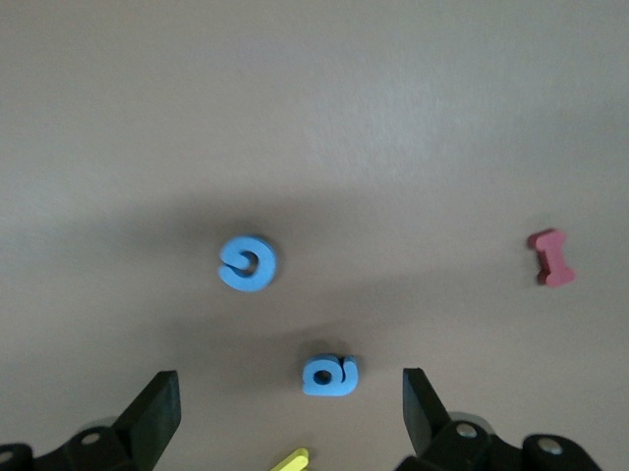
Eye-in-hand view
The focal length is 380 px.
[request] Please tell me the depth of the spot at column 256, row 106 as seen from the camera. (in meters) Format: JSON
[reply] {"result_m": 0.211}
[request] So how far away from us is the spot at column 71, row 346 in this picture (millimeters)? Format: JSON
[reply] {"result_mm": 233}
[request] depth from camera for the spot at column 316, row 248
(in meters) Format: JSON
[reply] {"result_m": 0.224}
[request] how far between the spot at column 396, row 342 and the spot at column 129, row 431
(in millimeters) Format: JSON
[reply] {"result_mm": 161}
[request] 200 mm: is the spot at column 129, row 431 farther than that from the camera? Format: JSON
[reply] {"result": false}
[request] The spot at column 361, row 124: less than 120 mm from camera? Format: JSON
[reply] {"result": false}
